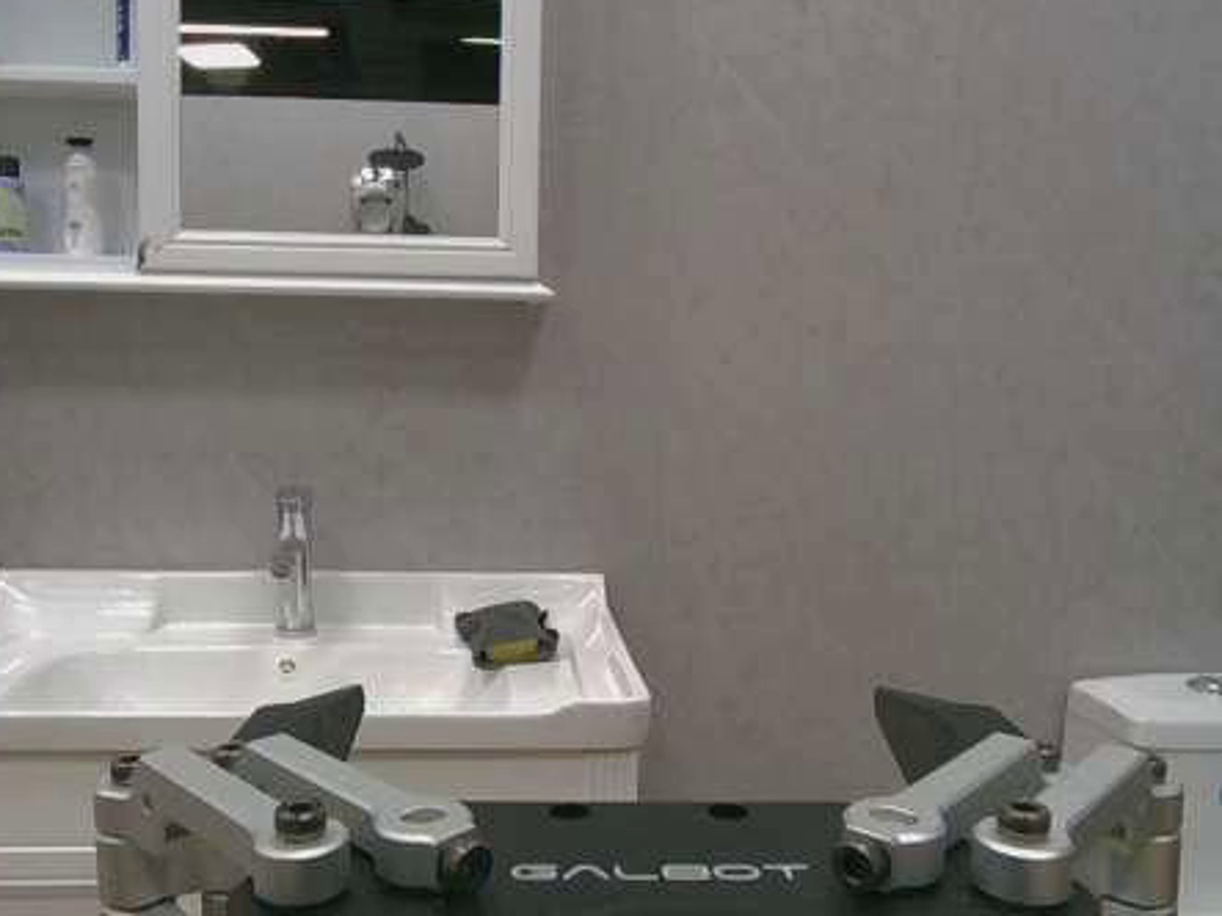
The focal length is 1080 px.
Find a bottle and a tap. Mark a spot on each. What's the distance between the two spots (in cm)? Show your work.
Bottle: at (9, 219), depth: about 127.2 cm
Tap: at (291, 597), depth: about 130.6 cm
Gap in the image plane: about 55.8 cm
Depth gap = 130.6 - 127.2 = 3.4 cm
Straight-line distance = sqrt(gap in the image plane^2 + depth gap^2) = sqrt(55.8^2 + 3.4^2) = 55.9 cm
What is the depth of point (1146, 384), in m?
1.042
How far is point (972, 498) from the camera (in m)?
0.988
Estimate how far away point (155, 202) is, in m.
1.240
